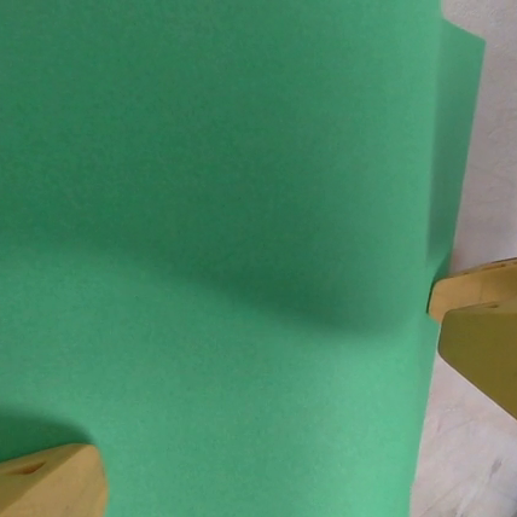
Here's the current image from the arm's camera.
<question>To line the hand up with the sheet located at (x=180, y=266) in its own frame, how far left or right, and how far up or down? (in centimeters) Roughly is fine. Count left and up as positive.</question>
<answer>[3, 3]</answer>
